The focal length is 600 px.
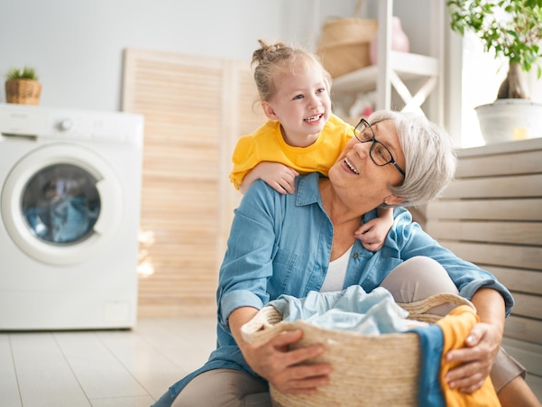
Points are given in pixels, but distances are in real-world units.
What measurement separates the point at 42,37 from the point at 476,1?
226 cm

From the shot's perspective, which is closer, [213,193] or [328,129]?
[328,129]

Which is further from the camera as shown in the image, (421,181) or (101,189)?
(101,189)

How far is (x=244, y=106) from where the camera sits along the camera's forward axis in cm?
364

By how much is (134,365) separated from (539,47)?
6.99 feet

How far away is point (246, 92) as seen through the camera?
366 cm

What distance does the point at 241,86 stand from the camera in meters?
3.65

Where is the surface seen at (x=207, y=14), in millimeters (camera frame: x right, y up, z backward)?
(-383, 1144, -3642)

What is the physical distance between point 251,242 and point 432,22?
2.31 meters

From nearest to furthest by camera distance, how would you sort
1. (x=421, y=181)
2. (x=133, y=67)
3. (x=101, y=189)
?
(x=421, y=181) → (x=101, y=189) → (x=133, y=67)

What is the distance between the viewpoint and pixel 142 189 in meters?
3.40

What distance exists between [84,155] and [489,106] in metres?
1.85

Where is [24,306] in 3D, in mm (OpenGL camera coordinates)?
(-1146, -479, -2792)

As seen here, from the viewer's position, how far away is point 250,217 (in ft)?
4.53

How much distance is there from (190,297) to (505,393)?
7.99ft

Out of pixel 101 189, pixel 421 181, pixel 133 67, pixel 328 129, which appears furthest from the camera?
pixel 133 67

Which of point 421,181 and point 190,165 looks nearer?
point 421,181

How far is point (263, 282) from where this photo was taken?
4.36 ft

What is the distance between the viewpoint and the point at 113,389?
1880 mm

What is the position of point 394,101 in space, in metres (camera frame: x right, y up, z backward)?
(0.69, 0.57, -3.36)

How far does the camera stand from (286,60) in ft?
5.30

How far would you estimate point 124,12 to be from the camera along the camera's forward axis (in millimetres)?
3469

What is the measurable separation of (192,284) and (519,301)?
6.04 ft
